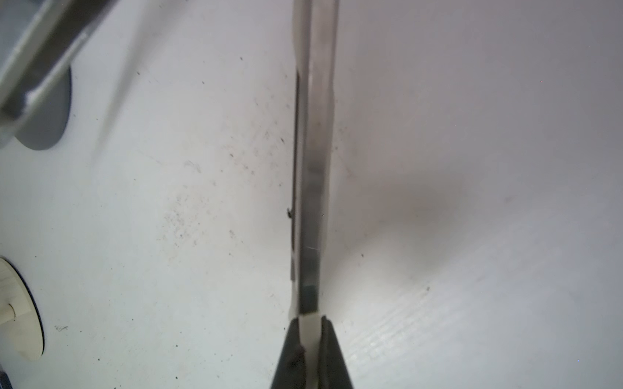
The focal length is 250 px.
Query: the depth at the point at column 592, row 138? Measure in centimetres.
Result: 8.2
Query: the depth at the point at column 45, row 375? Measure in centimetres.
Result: 34.2
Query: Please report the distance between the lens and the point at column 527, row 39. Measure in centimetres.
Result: 8.4
